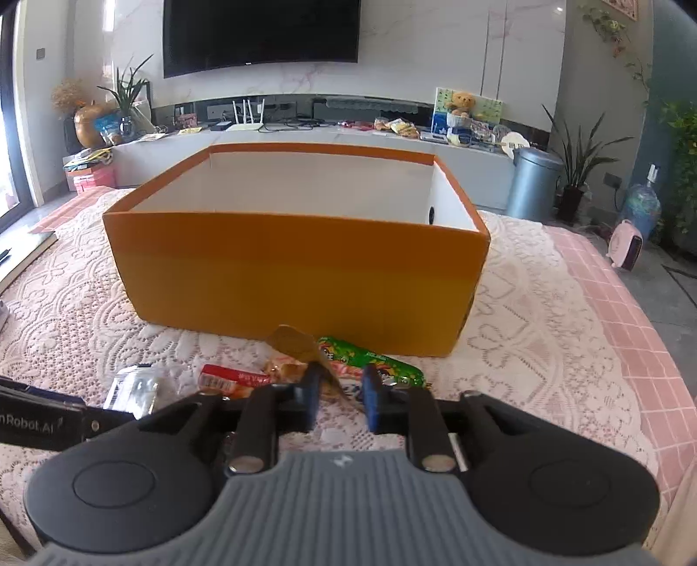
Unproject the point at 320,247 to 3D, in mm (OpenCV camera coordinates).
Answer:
(-15, -29, 206)

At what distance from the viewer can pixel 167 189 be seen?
29.5 cm

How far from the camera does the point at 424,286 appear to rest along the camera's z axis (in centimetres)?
21.7

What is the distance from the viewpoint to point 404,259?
0.206 meters

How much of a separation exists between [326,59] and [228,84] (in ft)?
2.075

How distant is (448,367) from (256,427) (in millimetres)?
217

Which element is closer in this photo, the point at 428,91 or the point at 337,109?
the point at 428,91

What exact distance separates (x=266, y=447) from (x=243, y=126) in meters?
1.887

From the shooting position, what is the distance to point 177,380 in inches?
9.02

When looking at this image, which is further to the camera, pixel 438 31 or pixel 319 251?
pixel 438 31

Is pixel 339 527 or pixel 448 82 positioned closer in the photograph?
pixel 339 527

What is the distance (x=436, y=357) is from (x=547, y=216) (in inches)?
60.86

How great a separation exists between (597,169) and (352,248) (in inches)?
90.20

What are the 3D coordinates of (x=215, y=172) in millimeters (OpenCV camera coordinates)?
(-170, -160, 385)

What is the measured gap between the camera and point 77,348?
0.780 ft

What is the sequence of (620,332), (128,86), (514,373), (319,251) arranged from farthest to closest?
(128,86), (620,332), (514,373), (319,251)

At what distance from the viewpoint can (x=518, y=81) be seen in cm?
136.3

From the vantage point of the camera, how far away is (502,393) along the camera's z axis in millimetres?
235

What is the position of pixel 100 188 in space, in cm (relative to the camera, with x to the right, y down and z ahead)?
(-59.4, -25.6, 60.2)

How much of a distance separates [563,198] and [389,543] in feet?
6.761

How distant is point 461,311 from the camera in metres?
0.228

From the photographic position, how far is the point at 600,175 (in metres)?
1.579

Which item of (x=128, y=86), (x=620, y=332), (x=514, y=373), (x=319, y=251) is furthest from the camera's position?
(x=128, y=86)
